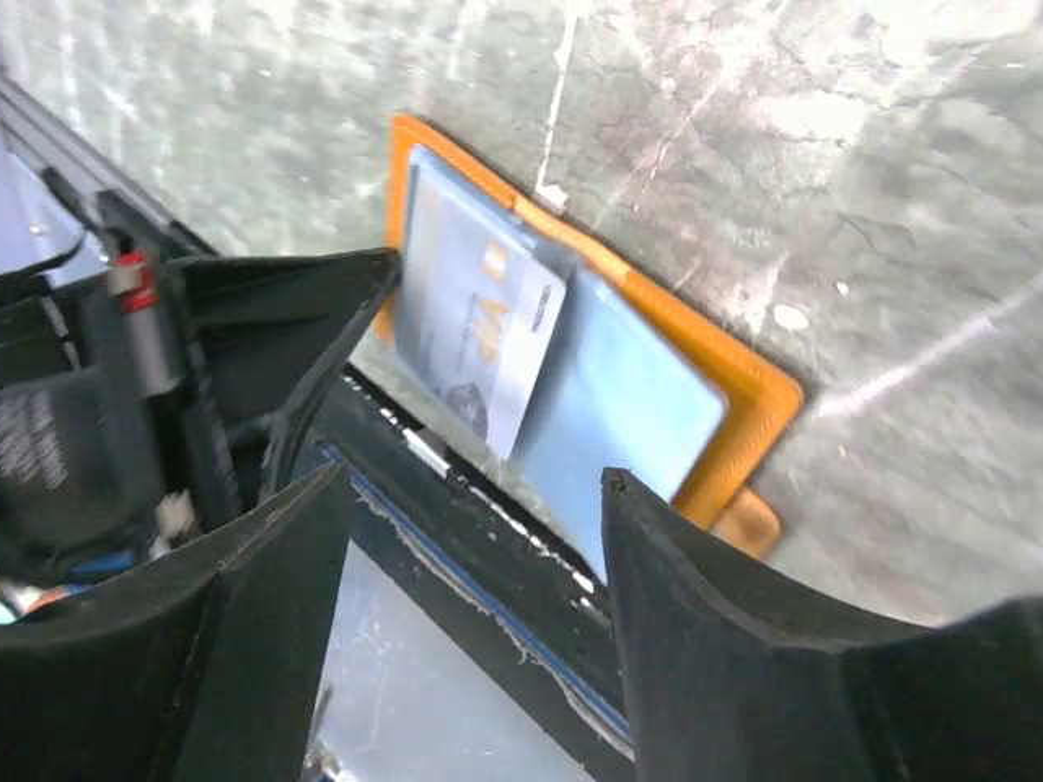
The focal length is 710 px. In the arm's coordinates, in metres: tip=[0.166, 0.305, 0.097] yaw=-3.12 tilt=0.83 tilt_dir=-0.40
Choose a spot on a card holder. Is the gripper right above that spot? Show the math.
Card holder: at (756, 383)
Going straight down, the gripper lands at: (667, 354)
Error right in the picture ≈ 0.022 m
Error up in the picture ≈ -0.003 m
Picture right, in the arm's axes = (cos(yaw), sin(yaw)) = (cos(-3.12), sin(-3.12)) = (-1.000, -0.022)
Picture up, in the arm's axes = (-sin(yaw), cos(yaw)) = (0.022, -1.000)
Move = error right * picture right + error up * picture up = 0.022 * (-1.000, -0.022) + (-0.003) * (0.022, -1.000) = (-0.022, 0.003) m
Target = tip + move = (0.166, 0.305) + (-0.022, 0.003) = (0.144, 0.308) m
Length of the move = sqrt((-0.022)^2 + 0.003^2) = 0.022 m
Lined up (within 0.02 m)? 0.022 >= 0.02, so no
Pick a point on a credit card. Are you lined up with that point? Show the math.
Credit card: at (478, 305)
Going straight down, the gripper lands at: (667, 354)
Error right in the picture ≈ -0.071 m
Error up in the picture ≈ -0.008 m, after correcting for the viewing angle (in raw pixels, the point is above the landing spot)
Picture right, in the arm's axes = (cos(yaw), sin(yaw)) = (cos(-3.12), sin(-3.12)) = (-1.000, -0.022)
Picture up, in the arm's axes = (-sin(yaw), cos(yaw)) = (0.022, -1.000)
Move = error right * picture right + error up * picture up = -0.071 * (-1.000, -0.022) + (-0.008) * (0.022, -1.000) = (0.071, 0.010) m
Target = tip + move = (0.166, 0.305) + (0.071, 0.010) = (0.237, 0.315) m
Length of the move = sqrt(0.071^2 + 0.010^2) = 0.072 m
Lined up (within 0.02 m)? 0.072 >= 0.02, so no
